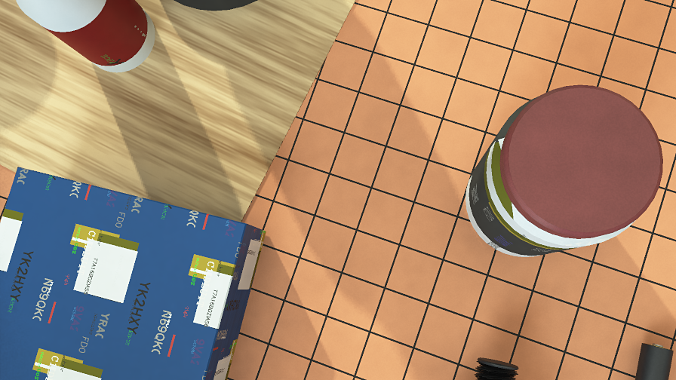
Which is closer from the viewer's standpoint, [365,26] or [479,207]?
[479,207]

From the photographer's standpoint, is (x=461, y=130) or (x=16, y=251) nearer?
(x=16, y=251)

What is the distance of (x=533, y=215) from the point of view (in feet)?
0.971

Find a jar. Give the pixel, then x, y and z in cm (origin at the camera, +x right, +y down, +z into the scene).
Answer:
[565, 173], at (10.2, -0.8, 29.6)

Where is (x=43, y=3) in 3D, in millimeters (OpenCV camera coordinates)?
(-170, -108, 381)

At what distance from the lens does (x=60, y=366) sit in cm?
39.6

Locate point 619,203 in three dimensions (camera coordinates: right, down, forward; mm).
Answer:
(124, 6, 292)

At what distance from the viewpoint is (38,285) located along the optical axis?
0.404m

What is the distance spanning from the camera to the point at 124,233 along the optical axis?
40.4 cm

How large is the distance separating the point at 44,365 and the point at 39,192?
0.345ft

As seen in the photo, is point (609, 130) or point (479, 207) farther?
point (479, 207)

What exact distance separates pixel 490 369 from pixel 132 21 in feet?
1.059

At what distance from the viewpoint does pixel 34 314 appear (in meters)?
0.402

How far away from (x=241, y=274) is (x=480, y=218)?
0.497ft

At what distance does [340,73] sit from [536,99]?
0.194 meters

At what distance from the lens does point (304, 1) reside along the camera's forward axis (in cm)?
47.9

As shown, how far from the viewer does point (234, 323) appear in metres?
0.427

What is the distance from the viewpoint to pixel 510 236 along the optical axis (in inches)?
14.03
